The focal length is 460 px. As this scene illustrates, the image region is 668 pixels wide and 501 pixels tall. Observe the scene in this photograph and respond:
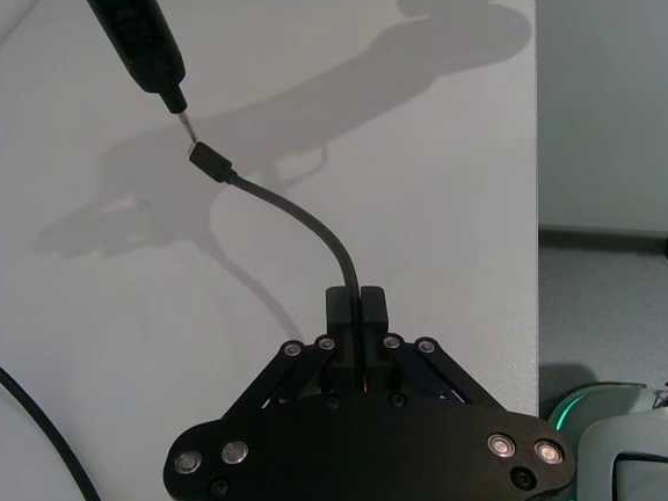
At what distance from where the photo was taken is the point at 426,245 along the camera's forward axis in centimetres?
26.5

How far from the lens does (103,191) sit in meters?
0.330

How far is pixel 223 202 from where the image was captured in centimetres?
30.3

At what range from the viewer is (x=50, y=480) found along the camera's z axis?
0.209m

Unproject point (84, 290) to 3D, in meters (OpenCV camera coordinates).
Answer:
(-0.151, 0.024, 0.276)

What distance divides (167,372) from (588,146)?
95.6cm

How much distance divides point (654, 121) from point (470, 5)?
25.13 inches

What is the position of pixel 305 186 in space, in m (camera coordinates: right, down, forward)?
(-0.019, -0.042, 0.301)

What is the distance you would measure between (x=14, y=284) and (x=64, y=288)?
3.8cm

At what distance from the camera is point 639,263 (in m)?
1.123

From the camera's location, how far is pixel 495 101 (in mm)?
333

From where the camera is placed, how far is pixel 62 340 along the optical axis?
257 mm

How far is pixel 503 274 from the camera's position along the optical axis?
0.249 metres

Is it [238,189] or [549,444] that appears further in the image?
[238,189]

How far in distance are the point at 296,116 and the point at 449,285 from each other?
0.587ft

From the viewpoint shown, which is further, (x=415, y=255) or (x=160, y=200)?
(x=160, y=200)

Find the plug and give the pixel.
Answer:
(210, 160)
